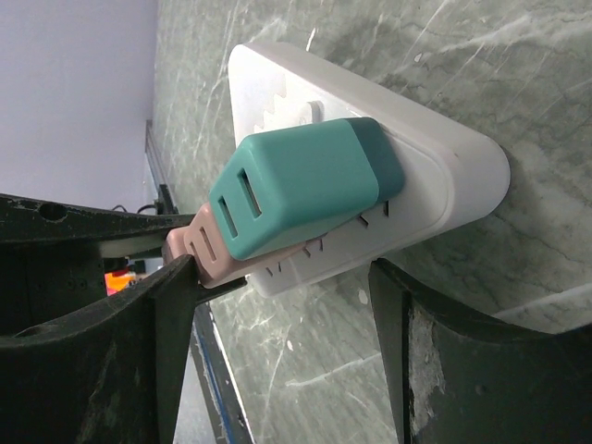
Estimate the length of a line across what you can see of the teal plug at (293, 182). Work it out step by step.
Physical size ~ 5.9 cm
Opposite edges: (212, 209), (392, 150)
Size in pixels = sqrt((392 - 212)**2 + (209 - 150)**2) = 189 px
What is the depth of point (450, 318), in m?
0.08
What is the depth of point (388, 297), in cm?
12.6
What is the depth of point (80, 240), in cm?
14.9
